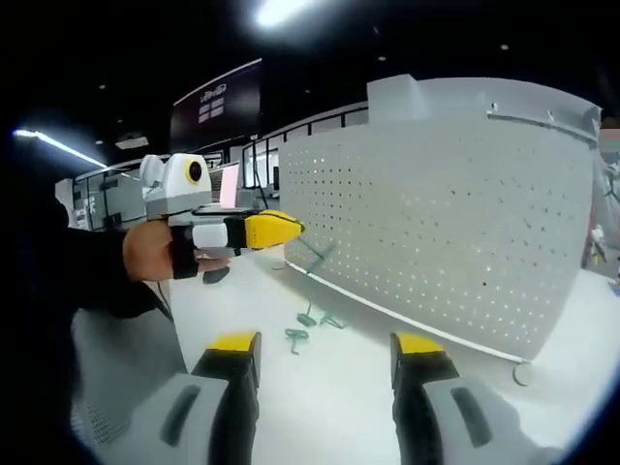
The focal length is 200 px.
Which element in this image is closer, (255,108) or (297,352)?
(297,352)

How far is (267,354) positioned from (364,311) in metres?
0.216

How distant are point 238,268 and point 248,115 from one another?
21.22 inches

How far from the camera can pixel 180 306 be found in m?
0.397

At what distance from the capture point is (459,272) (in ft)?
0.883

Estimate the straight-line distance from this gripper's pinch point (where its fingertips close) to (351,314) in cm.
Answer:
29.6

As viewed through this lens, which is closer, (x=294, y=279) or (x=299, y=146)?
(x=299, y=146)

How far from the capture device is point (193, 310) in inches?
15.29

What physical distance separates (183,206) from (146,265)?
0.269 ft

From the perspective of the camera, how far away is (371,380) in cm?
24.0

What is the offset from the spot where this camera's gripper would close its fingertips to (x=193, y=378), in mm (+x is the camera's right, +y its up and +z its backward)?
(-60, 2, 75)

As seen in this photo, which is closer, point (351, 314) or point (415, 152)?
point (415, 152)

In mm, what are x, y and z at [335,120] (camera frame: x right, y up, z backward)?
(294, 2534, -3899)

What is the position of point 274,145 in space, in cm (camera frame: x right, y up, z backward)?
(-126.5, 246.9, -498.9)

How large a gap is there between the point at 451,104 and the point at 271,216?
2971 mm

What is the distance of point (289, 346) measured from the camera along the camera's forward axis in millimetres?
316

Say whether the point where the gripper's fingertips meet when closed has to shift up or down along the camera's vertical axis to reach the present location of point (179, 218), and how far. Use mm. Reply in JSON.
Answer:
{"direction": "up", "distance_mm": 74}

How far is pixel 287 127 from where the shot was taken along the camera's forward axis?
4696 mm

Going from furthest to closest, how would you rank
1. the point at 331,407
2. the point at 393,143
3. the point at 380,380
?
the point at 393,143
the point at 380,380
the point at 331,407

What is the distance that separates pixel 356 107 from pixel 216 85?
352.9 centimetres

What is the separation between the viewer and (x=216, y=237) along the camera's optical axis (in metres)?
0.160

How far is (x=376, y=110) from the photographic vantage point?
8.317 feet

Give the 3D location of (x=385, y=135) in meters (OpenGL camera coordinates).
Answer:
(0.109, 0.179, -0.312)

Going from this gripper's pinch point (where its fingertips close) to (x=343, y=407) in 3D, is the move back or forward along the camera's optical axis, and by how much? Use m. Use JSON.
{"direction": "forward", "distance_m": 0.071}

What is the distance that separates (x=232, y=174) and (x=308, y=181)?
47.9cm

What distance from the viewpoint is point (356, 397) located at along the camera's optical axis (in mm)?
212

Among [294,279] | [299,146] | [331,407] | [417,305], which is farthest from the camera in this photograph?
[294,279]
